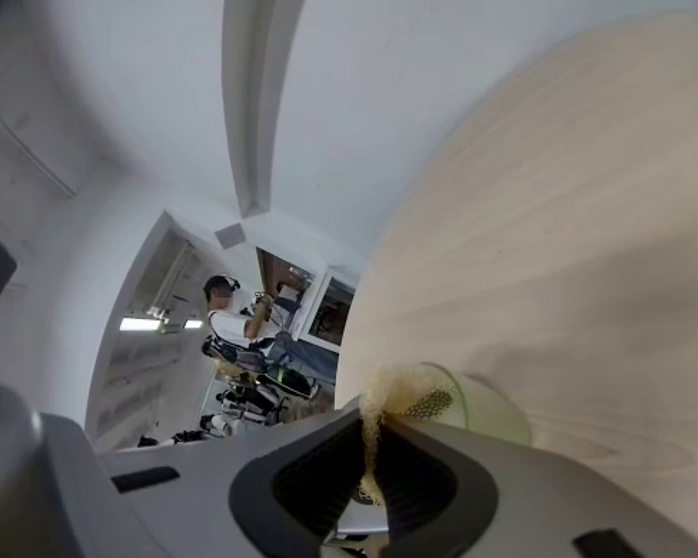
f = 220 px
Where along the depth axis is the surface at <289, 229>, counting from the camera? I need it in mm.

About 1571 mm

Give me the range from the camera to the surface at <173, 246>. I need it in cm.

About 305.7 cm

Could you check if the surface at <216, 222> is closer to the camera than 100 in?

Yes

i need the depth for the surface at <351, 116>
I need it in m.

About 0.666 m

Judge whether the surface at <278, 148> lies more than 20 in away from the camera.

Yes

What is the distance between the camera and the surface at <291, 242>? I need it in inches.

About 61.7 in

